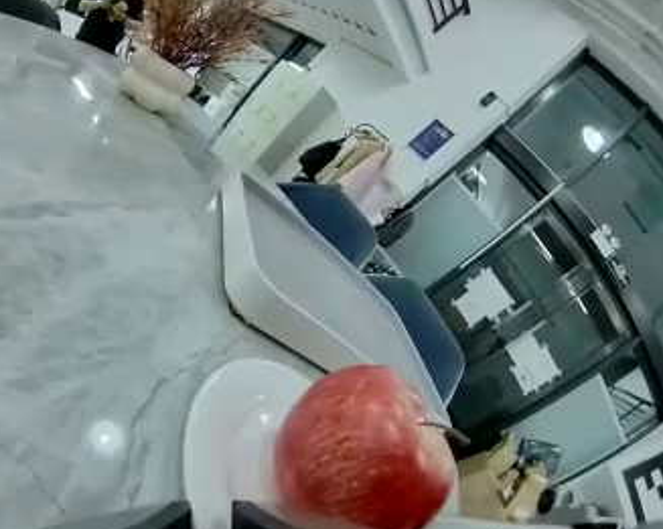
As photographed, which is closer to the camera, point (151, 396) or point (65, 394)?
point (65, 394)

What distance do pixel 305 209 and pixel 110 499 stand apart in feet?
3.255

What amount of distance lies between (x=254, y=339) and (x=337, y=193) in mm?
914

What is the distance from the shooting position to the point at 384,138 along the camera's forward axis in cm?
347.6

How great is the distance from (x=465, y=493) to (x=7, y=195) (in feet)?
10.859

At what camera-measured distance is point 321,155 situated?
351.0 cm

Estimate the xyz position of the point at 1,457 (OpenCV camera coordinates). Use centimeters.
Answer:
(-9.2, 5.1, 4.1)

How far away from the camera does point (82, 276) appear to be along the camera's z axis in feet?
0.388

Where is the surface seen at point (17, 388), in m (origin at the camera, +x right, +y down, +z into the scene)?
(-0.101, 0.035, 0.059)

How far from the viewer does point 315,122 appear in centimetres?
408.9

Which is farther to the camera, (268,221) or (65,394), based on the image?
(268,221)

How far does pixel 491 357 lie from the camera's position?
334.7 centimetres

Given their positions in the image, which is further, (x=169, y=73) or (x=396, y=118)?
(x=396, y=118)

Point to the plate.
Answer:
[215, 455]

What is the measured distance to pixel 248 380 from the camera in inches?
5.92

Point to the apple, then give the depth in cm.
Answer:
(363,450), 10.7 cm

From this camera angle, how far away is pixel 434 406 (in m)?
0.440

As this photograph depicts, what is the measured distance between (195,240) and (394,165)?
11.783 ft

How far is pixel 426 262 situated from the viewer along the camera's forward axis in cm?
378.5
